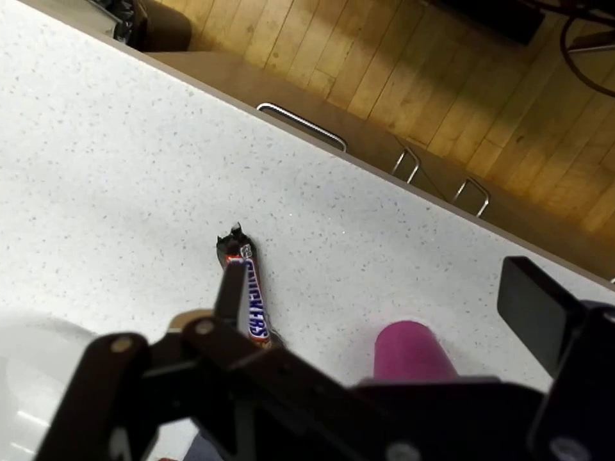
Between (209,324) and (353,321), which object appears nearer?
(209,324)

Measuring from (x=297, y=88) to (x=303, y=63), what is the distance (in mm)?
100

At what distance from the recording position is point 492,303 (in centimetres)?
41.6

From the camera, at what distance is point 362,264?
40.6cm

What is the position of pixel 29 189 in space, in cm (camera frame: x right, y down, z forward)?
(-23.8, -3.5, 39.2)

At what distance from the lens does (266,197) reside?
0.387 metres

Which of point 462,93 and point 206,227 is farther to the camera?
point 462,93

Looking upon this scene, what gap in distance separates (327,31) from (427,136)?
1.263ft

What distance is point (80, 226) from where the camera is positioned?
0.403 meters

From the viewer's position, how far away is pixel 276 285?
416 millimetres

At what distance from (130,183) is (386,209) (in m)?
0.214

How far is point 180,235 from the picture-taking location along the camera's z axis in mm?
402

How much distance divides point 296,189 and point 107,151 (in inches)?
6.20

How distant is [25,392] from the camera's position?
0.464 m

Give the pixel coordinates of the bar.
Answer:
(254, 295)

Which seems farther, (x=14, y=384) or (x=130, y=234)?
(x=14, y=384)

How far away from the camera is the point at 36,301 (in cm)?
43.1

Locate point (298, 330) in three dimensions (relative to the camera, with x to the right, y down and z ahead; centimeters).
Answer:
(-0.8, 9.2, 43.1)
